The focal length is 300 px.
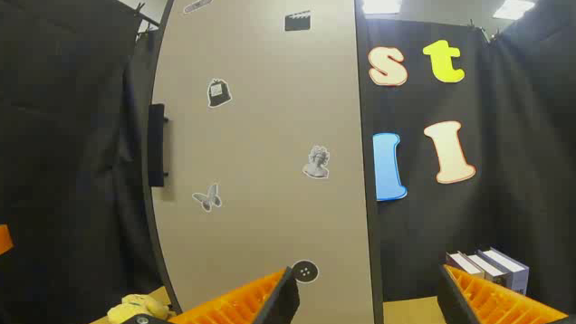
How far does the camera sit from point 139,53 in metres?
1.286

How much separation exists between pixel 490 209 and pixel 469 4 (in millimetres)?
2921

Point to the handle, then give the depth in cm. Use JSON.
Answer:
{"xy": [157, 144], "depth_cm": 45.1}

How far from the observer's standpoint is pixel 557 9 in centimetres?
51.9

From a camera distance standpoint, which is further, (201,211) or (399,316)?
(399,316)

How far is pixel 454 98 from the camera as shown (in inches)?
45.68

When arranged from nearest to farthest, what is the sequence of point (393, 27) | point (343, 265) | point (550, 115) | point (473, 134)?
point (343, 265) → point (550, 115) → point (473, 134) → point (393, 27)

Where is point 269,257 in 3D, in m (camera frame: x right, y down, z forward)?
(-0.036, 0.170, 0.440)

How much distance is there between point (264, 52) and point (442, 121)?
1015mm

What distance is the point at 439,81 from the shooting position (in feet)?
3.938

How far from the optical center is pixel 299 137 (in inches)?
16.97

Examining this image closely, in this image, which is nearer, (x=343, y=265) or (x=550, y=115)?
(x=343, y=265)

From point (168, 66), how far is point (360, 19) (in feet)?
1.152

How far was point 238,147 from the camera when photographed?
0.449m

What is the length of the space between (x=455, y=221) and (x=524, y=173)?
37.3 centimetres

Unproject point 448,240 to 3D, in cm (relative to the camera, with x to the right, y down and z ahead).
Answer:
(63.4, 38.4, 101.9)

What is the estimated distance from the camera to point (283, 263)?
43.6 cm

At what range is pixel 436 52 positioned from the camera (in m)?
1.241
